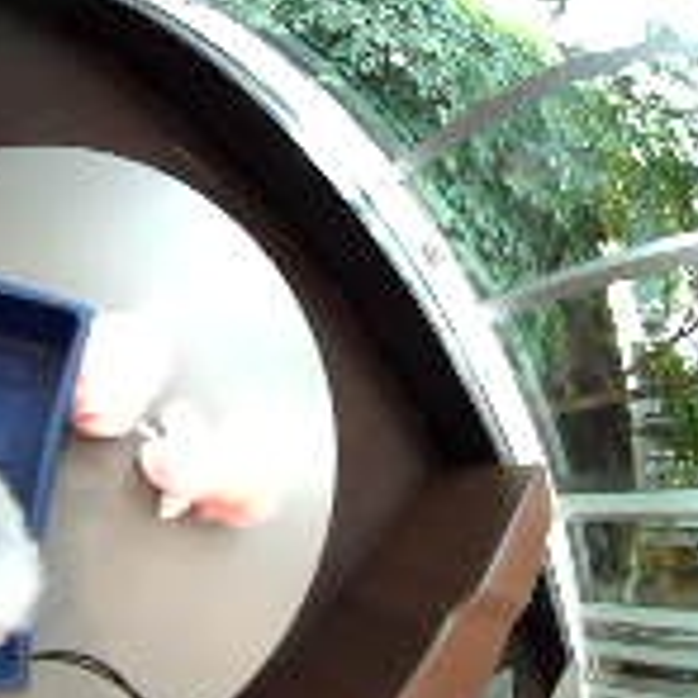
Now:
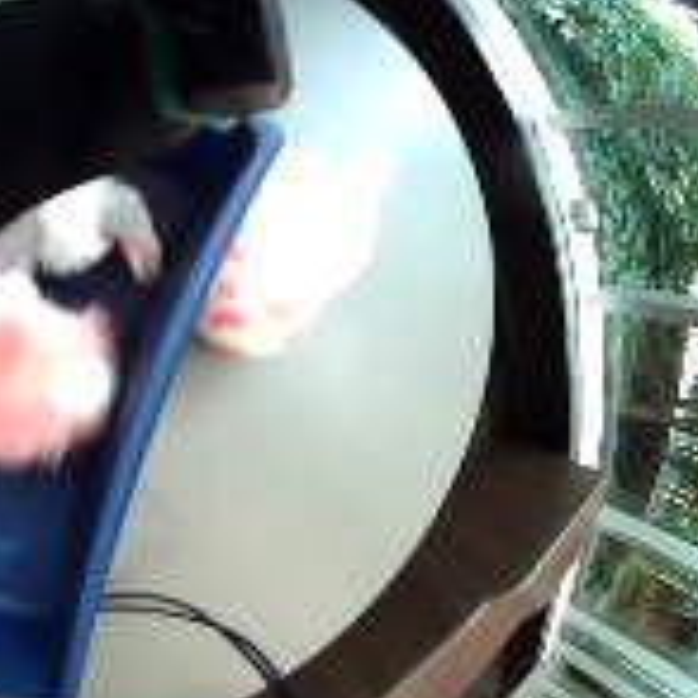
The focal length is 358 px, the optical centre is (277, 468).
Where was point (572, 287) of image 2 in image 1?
[443, 318]
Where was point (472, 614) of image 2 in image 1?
[441, 628]
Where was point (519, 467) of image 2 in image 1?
[460, 489]
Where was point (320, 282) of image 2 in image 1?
[134, 383]
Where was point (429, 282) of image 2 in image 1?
[252, 360]
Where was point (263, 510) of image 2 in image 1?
[162, 546]
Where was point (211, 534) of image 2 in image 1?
[126, 568]
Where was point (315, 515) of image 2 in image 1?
[207, 545]
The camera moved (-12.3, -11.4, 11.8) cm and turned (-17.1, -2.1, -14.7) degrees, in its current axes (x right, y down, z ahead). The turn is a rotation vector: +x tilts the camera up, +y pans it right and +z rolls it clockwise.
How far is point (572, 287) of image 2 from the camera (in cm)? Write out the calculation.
In image 1: (443, 318)
Lens distortion: too large to triangulate
Depth by eye ≈ 79.4 cm
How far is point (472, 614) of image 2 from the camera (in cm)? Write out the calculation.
In image 1: (441, 628)
Lens distortion: too large to triangulate
Depth by eye ≈ 79.4 cm
